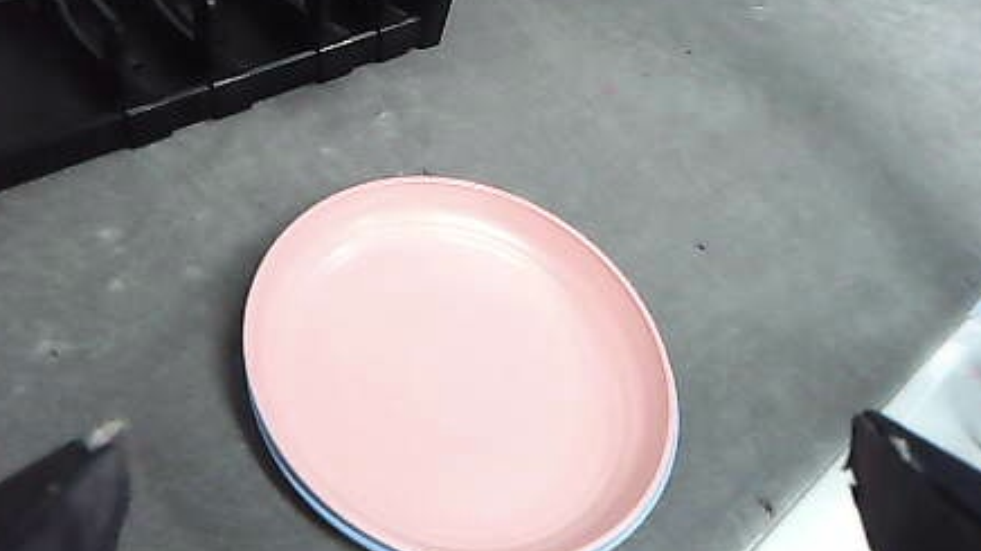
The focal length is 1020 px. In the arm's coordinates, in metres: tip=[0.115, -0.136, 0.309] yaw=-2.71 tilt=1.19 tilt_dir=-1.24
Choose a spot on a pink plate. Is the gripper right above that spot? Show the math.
Pink plate: pixel (462, 381)
Going straight down, the gripper lands: below the picture
Error right in the picture: about 0.052 m
Error up in the picture: about 0.224 m
Picture right, in the arm's axes = (cos(yaw), sin(yaw)) = (cos(-2.71), sin(-2.71)) = (-0.908, -0.418)
Picture up, in the arm's axes = (-sin(yaw), cos(yaw)) = (0.418, -0.908)
Move = error right * picture right + error up * picture up = 0.052 * (-0.908, -0.418) + 0.224 * (0.418, -0.908) = (0.046, -0.225) m
Target = tip + move = (0.115, -0.136) + (0.046, -0.225) = (0.161, -0.361) m
Distance to move = sqrt(0.046^2 + (-0.225)^2) = 0.230 m
Lined up (within 0.02 m)? 0.230 >= 0.02, so no
